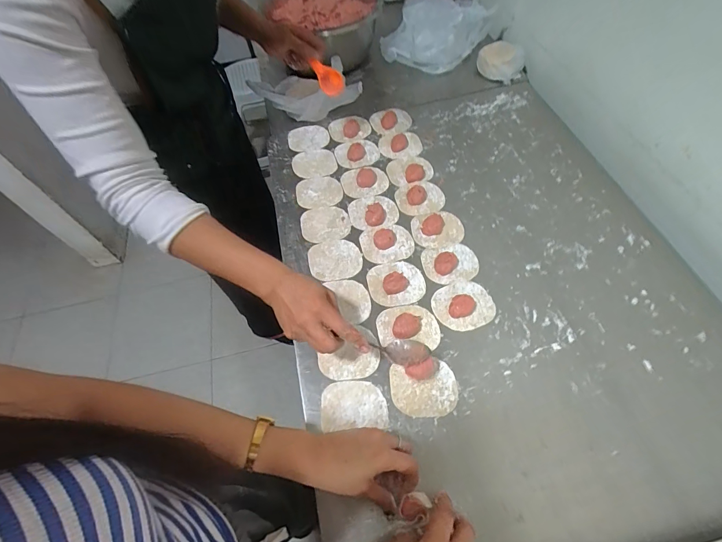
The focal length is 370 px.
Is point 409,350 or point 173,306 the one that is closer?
point 409,350

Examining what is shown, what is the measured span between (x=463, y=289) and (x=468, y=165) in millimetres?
278

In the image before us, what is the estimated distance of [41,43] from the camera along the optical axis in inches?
14.87

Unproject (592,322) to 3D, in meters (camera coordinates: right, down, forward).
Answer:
(0.329, 0.074, 0.520)

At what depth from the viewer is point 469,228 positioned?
0.62m

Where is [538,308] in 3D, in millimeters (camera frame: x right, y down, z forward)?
(261, 55, 538)

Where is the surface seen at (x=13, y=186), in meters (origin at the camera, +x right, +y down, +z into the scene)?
(-1.231, -0.300, 1.295)

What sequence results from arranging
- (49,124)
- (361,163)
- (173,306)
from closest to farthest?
(49,124) < (361,163) < (173,306)

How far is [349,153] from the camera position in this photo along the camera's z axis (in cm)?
72.5

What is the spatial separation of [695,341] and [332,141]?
0.68m

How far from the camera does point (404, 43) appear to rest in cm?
93.0

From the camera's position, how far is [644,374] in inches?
18.79

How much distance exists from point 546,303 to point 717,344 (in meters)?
0.21

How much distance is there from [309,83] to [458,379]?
2.319 feet

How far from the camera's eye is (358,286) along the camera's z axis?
576 mm

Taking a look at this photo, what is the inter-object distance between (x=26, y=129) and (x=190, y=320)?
79.4 cm

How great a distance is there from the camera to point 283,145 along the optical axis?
768 mm

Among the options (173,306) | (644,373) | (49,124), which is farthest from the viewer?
(173,306)

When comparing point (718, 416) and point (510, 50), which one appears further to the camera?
point (510, 50)

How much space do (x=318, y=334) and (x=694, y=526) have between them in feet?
1.51

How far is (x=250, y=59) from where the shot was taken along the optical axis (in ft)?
5.00

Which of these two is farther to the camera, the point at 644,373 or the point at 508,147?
the point at 508,147

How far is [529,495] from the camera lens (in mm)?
417
